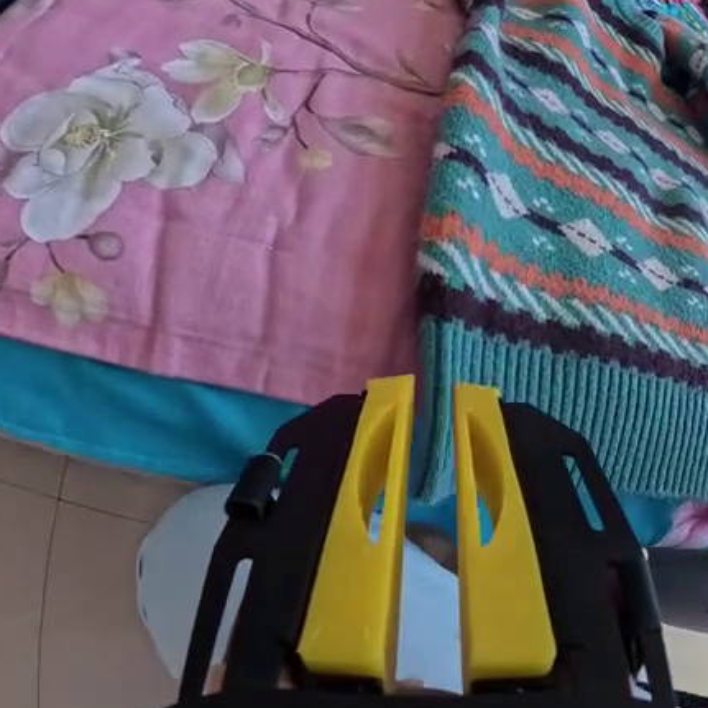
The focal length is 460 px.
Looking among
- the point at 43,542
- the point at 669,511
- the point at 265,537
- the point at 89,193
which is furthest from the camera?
the point at 43,542

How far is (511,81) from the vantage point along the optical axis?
336 mm

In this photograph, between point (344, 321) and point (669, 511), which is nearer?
point (344, 321)

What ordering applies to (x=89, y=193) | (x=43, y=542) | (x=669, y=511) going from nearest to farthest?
1. (x=89, y=193)
2. (x=669, y=511)
3. (x=43, y=542)

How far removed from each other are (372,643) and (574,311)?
269 millimetres

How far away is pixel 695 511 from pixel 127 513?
75.7cm

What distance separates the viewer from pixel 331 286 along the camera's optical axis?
10.16 inches

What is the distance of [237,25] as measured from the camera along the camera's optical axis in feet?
0.944

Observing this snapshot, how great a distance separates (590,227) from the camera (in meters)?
0.307

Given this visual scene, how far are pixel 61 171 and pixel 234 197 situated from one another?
103mm

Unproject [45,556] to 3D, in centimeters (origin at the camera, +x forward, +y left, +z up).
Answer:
(61.0, 50.0, -30.1)

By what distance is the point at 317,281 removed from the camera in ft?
0.842

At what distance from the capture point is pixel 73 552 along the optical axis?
24.54 inches

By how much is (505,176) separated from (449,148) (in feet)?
0.164

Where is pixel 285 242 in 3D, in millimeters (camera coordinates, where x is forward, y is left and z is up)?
(255, 39, 62)

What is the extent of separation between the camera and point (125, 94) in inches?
9.71

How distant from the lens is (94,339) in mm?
229

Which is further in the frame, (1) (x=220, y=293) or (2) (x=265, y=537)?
(1) (x=220, y=293)

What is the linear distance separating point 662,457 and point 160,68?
438mm

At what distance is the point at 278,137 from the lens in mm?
268

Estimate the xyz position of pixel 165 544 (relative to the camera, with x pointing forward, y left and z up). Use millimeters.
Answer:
(255, 116, -110)

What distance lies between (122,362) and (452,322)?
177 mm
